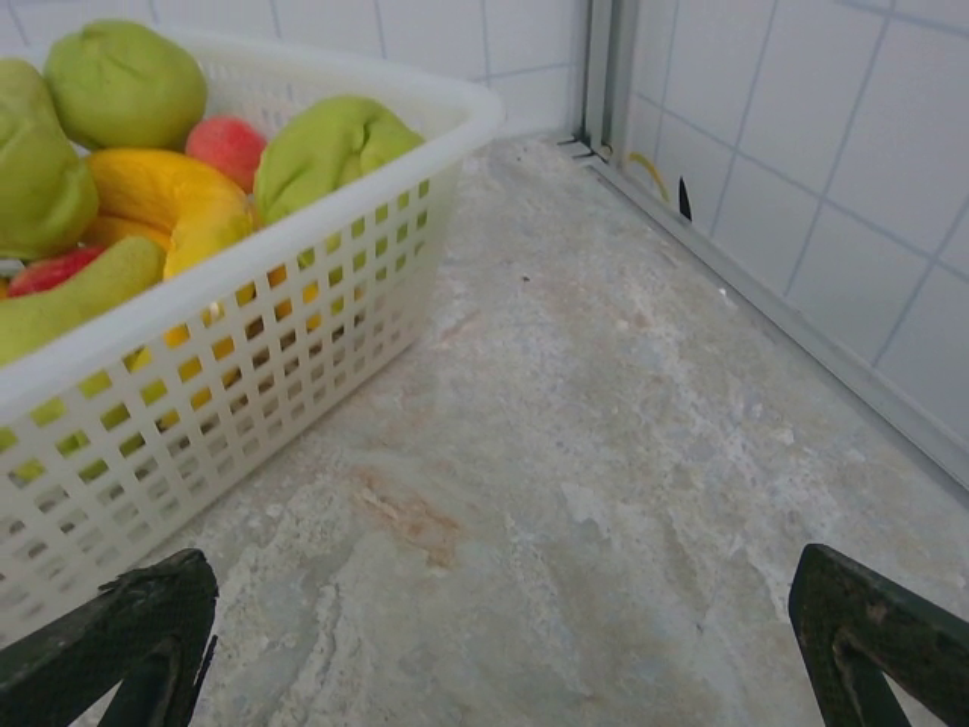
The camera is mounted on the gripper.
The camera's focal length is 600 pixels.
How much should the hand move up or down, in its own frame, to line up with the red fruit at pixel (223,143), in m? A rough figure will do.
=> Up: 0.04 metres.
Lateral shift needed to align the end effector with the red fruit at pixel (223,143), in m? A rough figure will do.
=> Left: 0.13 metres.
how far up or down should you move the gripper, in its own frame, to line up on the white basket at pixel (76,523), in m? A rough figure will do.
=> Down: 0.04 metres.
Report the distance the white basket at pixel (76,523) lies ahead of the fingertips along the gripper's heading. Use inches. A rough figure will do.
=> Around 2 inches.
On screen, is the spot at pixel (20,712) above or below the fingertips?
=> Below.
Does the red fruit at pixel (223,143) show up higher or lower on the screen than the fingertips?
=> Higher.
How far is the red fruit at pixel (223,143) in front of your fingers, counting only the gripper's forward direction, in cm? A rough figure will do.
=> Around 23 centimetres.
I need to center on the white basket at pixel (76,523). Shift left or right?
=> Left.
